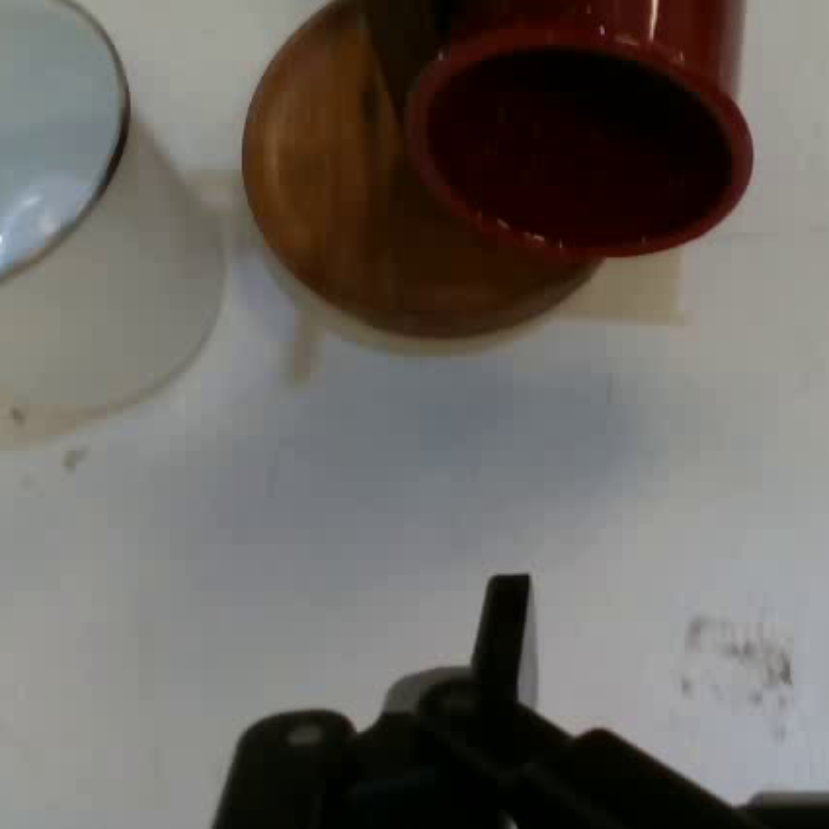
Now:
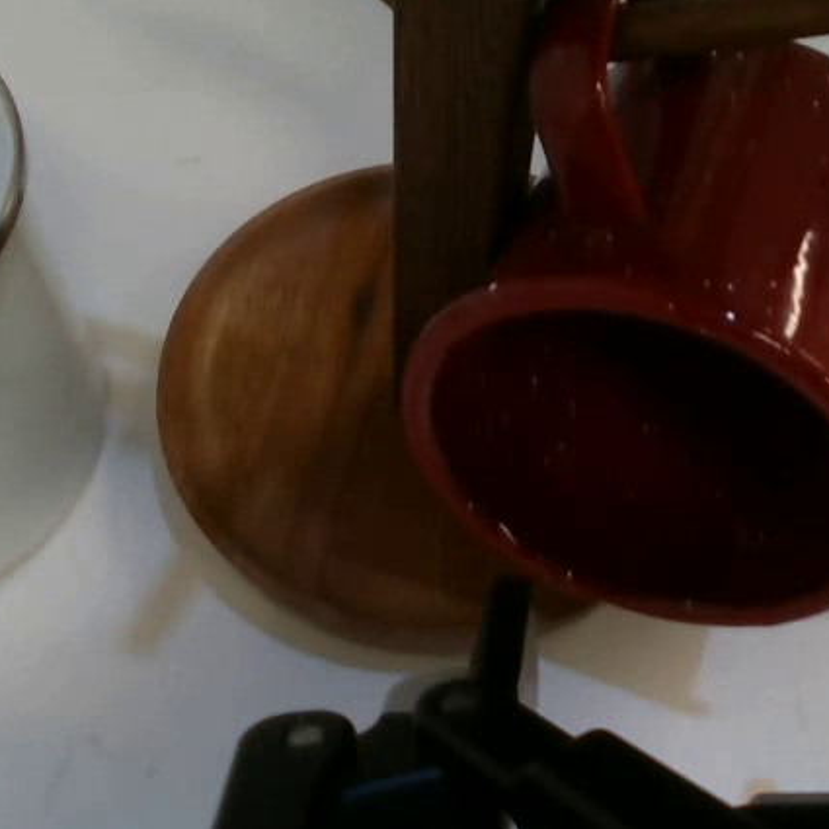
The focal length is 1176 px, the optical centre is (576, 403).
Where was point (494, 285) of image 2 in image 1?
[441, 55]
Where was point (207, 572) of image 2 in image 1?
[324, 319]
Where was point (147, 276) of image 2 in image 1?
[210, 126]
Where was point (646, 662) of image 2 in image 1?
[640, 298]
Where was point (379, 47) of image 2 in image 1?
out of view
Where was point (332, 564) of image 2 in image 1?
[405, 289]
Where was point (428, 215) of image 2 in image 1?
[388, 20]
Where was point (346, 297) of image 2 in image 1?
[356, 100]
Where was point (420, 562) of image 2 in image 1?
[464, 272]
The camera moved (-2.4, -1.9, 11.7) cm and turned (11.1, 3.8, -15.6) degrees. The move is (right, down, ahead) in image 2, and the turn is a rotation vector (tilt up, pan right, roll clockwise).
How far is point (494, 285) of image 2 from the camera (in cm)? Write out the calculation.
Same point in image 1: (441, 55)
Lens distortion: small
With the camera's turn undone = (441, 55) rotated by (-11.1, -3.8, 15.6) degrees = (435, 255)
Disparity in x = 435 - 494 = -59 px
Pixels from centre = 435 - 576 = -141 px
Depth = (focal length * move right - pixels from centre * move ahead) / disparity = (1176 * (-2.4) - (-141) * 11.7) / (-59) = (-2822.4 - (-1649.7)) / (-59) = -1172.7 / (-59) = 19.9 cm
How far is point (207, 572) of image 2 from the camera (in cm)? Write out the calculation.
Same point in image 1: (324, 319)
Lens distortion: small
With the camera's turn undone = (324, 319) rotated by (-11.1, -3.8, 15.6) degrees = (244, 469)
Disparity in y = 469 - 572 = -103 px
Pixels from centre = 469 - 403 = 66 px
Depth = (focal length * move down - pixels from centre * move ahead) / disparity = (1176 * (-1.9) - 66 * 11.7) / (-103) = (-2234.4 - 772.2) / (-103) = -3006.6 / (-103) = 29.2 cm
